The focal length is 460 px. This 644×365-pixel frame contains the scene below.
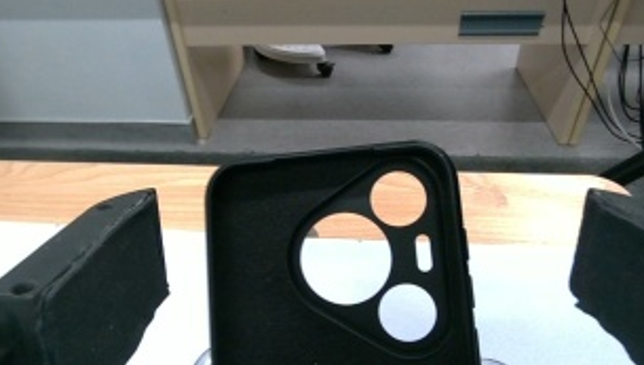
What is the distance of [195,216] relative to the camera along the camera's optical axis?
32.5 cm

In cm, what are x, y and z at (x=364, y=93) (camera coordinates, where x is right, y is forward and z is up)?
(16.1, 174.0, 33.7)

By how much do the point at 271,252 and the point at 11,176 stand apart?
343 mm

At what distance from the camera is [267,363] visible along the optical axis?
0.140 m

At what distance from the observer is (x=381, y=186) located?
34.0 cm

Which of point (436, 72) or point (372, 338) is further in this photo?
point (436, 72)

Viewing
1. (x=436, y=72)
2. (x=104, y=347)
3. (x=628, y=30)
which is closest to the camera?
(x=104, y=347)

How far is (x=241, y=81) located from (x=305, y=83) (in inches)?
10.36

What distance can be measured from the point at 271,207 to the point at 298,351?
0.147 ft

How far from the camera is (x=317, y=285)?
255mm

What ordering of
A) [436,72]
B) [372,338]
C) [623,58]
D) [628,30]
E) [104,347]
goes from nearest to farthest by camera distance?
[104,347] → [372,338] → [628,30] → [623,58] → [436,72]

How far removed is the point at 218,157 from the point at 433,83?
2.906 ft

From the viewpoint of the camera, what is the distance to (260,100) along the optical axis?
1.749 metres

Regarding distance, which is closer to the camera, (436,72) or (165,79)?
(165,79)

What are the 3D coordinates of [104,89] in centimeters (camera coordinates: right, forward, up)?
(-67.8, 143.1, 29.0)

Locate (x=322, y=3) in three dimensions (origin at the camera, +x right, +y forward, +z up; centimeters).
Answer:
(0.1, 122.2, 48.0)

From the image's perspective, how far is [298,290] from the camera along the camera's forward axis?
143 millimetres

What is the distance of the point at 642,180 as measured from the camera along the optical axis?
1240mm

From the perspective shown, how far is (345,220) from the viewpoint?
306 millimetres

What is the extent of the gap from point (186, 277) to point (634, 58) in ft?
4.982

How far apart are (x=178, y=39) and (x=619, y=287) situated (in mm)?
1395

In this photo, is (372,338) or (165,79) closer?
(372,338)

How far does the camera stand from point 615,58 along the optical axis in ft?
4.355
